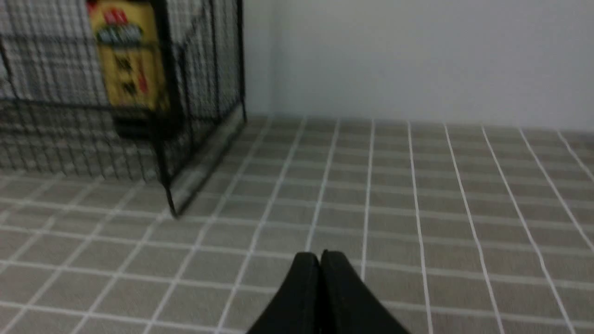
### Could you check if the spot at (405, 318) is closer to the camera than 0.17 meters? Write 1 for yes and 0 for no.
0

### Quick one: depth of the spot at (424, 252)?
38.2 centimeters

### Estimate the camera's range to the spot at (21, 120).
63.9 centimeters

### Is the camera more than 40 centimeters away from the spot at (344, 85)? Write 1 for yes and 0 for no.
1

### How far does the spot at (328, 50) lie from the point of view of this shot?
54.7 centimeters

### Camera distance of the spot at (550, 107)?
55.3 centimeters

